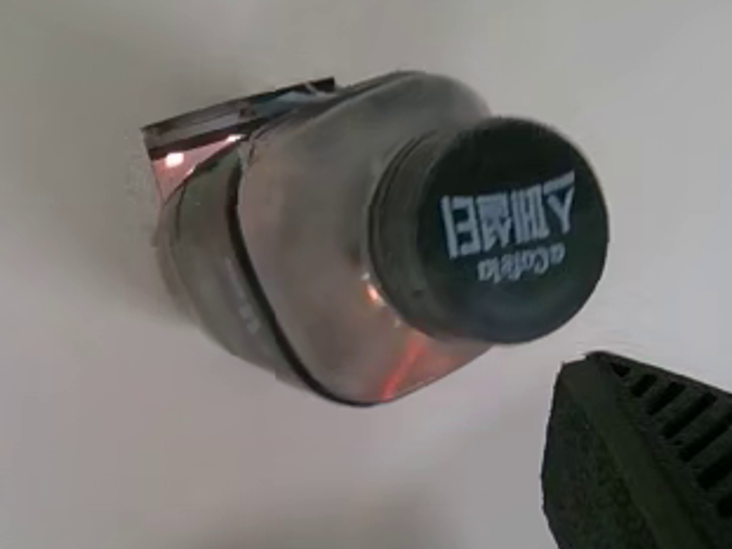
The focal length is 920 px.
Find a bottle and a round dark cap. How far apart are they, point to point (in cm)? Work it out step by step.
Bottle: pixel (387, 234), depth: about 16.6 cm
Round dark cap: pixel (488, 213), depth: about 15.7 cm
Offset across the image: about 1.6 cm
Depth offset = 16.6 - 15.7 = 0.9 cm
Total distance = sqrt(offset across the image^2 + depth offset^2) = sqrt(1.6^2 + 0.9^2) = 1.8 cm
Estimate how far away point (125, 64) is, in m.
0.30
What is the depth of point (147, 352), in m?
0.30
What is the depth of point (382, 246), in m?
0.17
